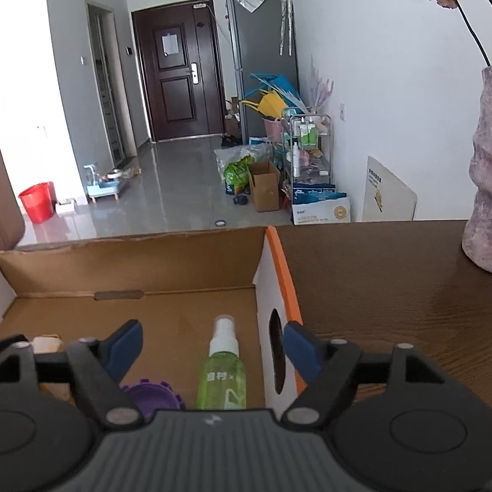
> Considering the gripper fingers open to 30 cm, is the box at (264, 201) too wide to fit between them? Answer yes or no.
No
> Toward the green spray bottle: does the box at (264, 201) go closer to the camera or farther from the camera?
Closer
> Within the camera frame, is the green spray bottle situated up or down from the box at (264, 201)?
Down
